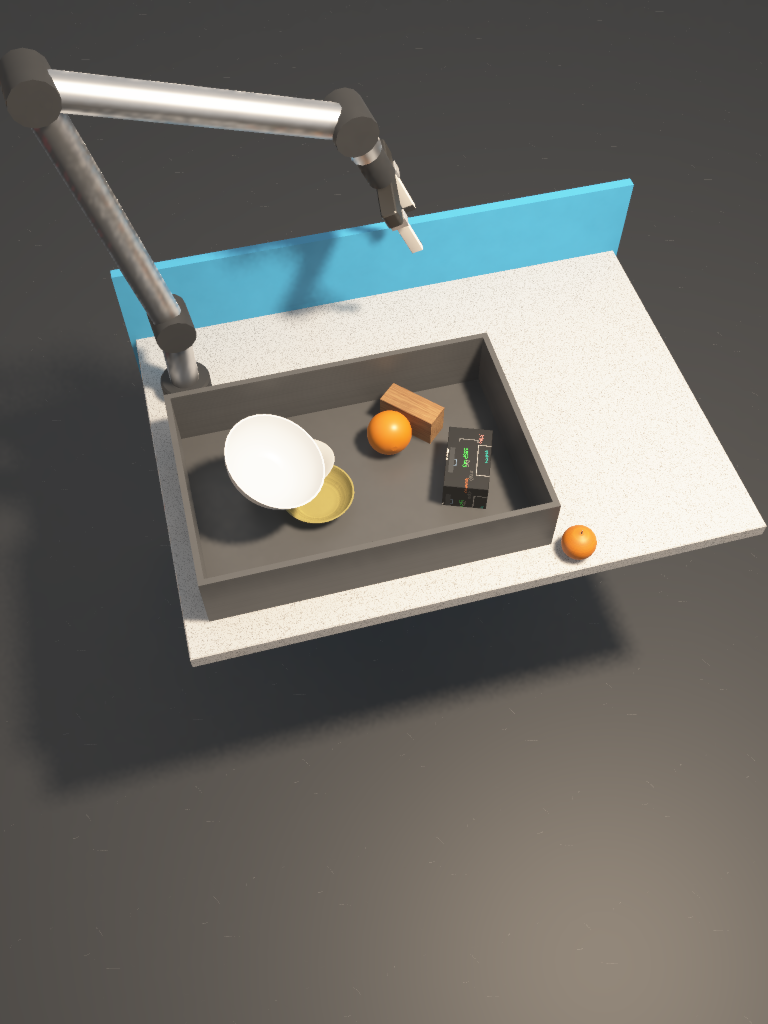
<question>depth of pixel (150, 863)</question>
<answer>Close to 2.15 m.</answer>
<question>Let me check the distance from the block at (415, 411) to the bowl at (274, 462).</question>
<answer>roughly 0.28 m</answer>
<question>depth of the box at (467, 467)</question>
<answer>1.78 m.</answer>
